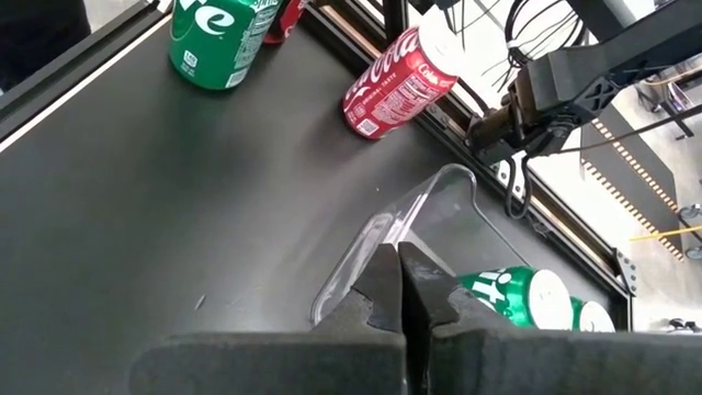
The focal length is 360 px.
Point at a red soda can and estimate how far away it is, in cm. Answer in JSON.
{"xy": [410, 77], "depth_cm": 29.9}
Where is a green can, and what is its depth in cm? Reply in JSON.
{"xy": [217, 26], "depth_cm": 24.2}
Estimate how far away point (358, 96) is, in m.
0.353
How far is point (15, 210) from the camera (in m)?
0.219
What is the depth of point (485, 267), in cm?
43.4
